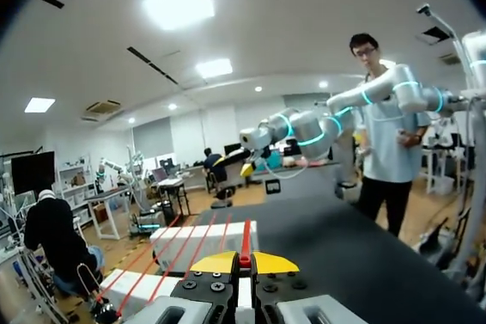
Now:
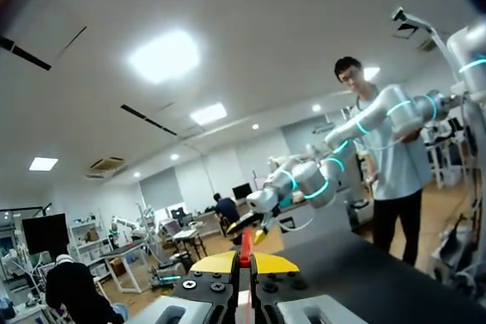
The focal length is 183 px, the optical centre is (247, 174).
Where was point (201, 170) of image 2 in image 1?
[196, 123]
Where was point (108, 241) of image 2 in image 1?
[94, 186]
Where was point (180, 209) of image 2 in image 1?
[169, 160]
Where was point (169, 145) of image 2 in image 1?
[169, 94]
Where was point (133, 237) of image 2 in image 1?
[119, 183]
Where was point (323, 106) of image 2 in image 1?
[330, 85]
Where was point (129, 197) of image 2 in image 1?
[120, 143]
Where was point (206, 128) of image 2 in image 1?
[209, 82]
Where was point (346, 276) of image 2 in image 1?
[328, 234]
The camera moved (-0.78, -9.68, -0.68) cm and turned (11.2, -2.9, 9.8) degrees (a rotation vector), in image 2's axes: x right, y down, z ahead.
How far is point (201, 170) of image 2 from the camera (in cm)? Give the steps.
Match in image 1: (196, 123)
Lens distortion: small
Corrected for the turn = (196, 123) rotated by (-11.2, 2.9, -9.8) degrees = (203, 168)
Shift in x = 203 - 201 = 2 px, too small to triangulate
Estimated depth ~ 513.4 cm
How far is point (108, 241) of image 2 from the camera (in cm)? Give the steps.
Match in image 1: (94, 186)
Lens distortion: too large to triangulate
Estimated depth ~ 339.6 cm
